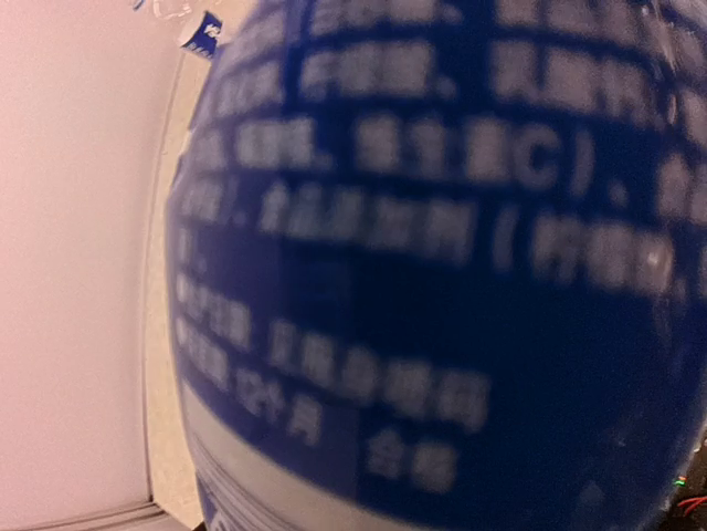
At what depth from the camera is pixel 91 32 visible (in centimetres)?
53.3

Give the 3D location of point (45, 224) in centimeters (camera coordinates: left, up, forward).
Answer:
(50.3, 6.9, 49.4)

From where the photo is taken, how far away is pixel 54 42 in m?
0.473

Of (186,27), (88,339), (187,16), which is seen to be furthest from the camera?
(187,16)

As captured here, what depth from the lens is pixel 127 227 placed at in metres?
0.634

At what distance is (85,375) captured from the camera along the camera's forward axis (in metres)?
0.539

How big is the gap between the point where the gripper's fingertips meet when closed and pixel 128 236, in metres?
0.692

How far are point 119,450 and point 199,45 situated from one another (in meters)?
0.678

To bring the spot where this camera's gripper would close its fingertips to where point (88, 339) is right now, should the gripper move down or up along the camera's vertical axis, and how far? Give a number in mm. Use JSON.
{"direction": "down", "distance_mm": 74}

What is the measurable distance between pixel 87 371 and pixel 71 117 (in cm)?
44.2

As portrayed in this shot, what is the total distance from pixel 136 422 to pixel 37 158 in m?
0.501

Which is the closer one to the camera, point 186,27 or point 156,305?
point 186,27

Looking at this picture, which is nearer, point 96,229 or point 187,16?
point 96,229

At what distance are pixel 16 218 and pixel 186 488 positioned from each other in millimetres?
508

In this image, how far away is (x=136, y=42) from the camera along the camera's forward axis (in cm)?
62.2

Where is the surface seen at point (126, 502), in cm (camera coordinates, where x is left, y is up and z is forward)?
(43.5, -45.0, 55.9)

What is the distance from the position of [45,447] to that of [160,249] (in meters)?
0.403

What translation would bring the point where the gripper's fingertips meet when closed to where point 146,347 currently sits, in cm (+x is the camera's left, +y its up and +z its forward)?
(36.3, -9.1, 50.8)

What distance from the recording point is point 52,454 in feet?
1.502

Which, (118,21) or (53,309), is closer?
(53,309)

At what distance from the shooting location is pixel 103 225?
1.932ft

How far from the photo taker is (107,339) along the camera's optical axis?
586mm

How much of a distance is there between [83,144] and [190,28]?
330mm

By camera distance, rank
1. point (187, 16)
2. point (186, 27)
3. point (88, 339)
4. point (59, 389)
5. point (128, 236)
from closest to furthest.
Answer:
point (186, 27) < point (59, 389) < point (88, 339) < point (128, 236) < point (187, 16)

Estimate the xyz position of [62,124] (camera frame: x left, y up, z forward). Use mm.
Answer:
(504, 244, 510)

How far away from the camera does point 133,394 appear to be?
2.022 ft
